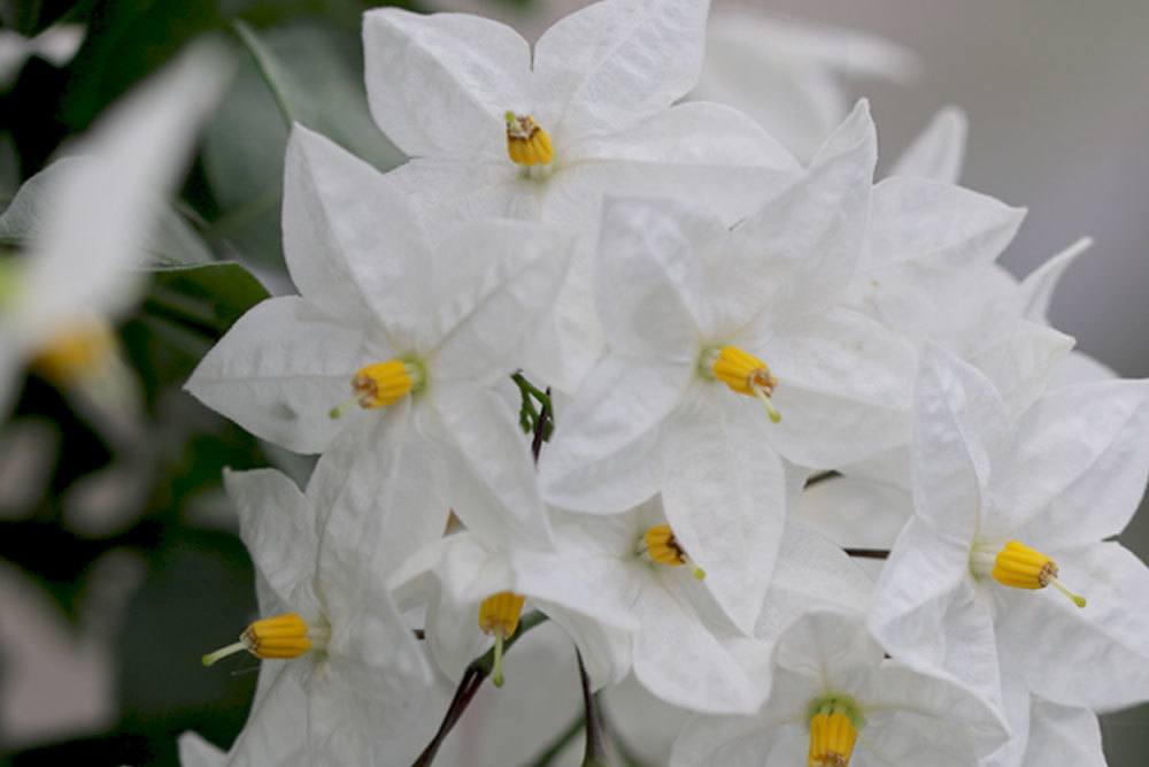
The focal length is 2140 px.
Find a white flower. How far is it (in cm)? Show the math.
Position in the image: (729, 367)
Opposite edges: (669, 519), (857, 109)
Span in the image = √((857 − 669)² + (519 − 109)²) = 451 px
Physical span ≈ 3.5 cm
Depth = focal length × physical span ÷ span in the image = 2140 × 3.5 ÷ 451 = 16.6 cm
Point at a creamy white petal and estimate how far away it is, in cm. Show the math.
Position in the image: (352, 238)
Opposite edges: (292, 130), (409, 342)
Span in the image = √((409 − 292)² + (342 − 130)²) = 242 px
Physical span ≈ 1.9 cm
Depth = focal length × physical span ÷ span in the image = 2140 × 1.9 ÷ 242 = 16.8 cm
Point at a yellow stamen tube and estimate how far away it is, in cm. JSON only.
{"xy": [271, 639], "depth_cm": 16.8}
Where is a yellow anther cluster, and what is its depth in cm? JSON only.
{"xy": [1028, 570], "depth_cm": 17.1}
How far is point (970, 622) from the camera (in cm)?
17.1
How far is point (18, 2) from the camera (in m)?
0.211
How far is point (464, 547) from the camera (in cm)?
16.1
